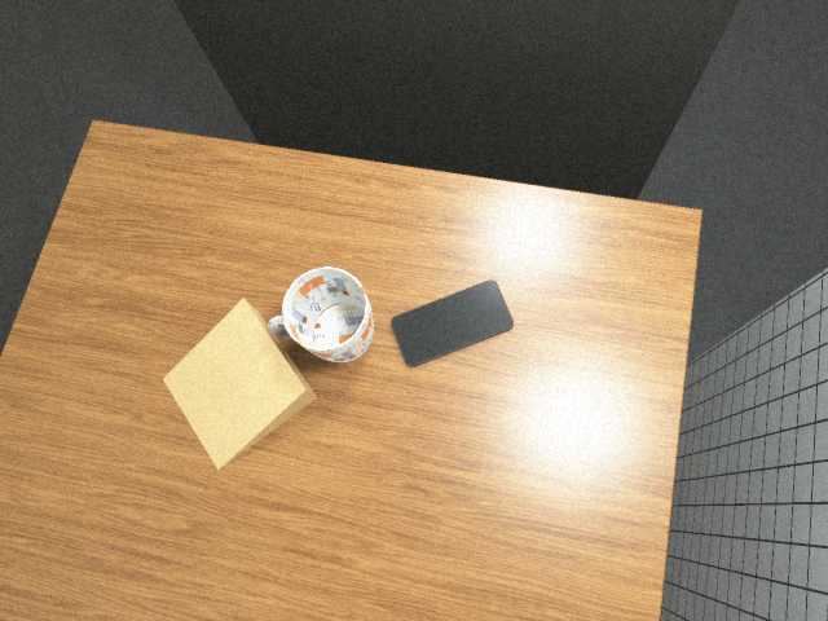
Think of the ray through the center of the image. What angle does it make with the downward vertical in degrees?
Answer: 18 deg
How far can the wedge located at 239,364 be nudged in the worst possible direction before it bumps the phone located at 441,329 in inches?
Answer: 5 inches
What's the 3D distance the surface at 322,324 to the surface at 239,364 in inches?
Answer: 5 inches
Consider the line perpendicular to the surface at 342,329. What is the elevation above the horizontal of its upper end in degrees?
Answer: 90 deg
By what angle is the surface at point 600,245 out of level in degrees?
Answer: 0 deg
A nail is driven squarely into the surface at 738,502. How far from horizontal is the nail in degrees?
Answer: 0 deg
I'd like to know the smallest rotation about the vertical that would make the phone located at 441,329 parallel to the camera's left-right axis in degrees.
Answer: 21 deg
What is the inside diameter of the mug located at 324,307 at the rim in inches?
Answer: 4 inches
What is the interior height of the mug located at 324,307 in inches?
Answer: 4 inches
